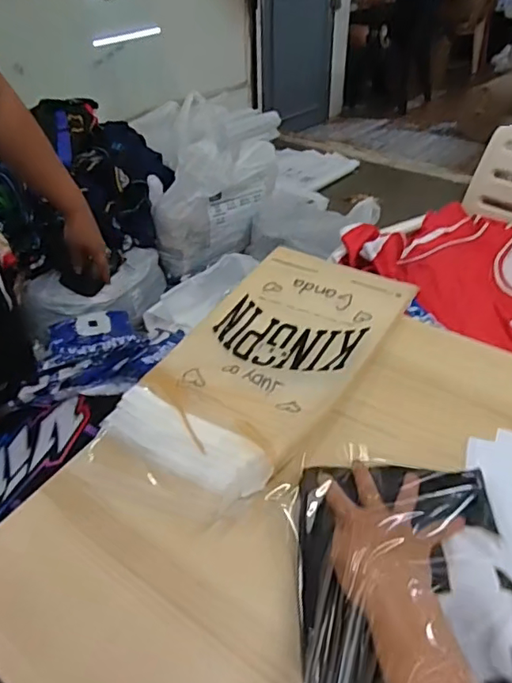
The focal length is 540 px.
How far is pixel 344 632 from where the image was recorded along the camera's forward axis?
1.274 ft

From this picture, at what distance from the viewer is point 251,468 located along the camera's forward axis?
1.736 feet

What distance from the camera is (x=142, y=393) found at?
2.092 feet

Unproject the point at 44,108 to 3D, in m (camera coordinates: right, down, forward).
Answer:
(-0.680, -0.748, 1.754)

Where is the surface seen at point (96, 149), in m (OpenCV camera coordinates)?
(-0.532, -0.639, 1.811)

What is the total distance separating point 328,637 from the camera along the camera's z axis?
1.294ft

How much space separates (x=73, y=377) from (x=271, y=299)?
1018 mm

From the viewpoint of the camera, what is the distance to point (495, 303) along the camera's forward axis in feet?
2.985

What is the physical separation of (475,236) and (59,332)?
1.232 meters

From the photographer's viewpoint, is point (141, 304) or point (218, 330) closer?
point (218, 330)

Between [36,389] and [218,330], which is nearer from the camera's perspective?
[218,330]

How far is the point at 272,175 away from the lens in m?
2.080

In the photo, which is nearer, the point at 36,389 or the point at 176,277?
the point at 36,389

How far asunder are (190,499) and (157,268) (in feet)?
4.781

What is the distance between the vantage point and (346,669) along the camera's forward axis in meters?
0.370

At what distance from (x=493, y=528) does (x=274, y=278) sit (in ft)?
1.461

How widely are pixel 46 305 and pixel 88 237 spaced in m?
0.774

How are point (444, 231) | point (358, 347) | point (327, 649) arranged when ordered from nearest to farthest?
1. point (327, 649)
2. point (358, 347)
3. point (444, 231)

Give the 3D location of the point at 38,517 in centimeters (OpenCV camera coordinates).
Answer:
(-22.2, 17.9, 54.3)

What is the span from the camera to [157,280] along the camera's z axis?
6.172 feet

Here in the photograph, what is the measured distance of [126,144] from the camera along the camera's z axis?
1.941 meters

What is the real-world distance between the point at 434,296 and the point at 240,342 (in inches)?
16.51

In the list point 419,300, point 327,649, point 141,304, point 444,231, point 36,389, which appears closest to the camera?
point 327,649
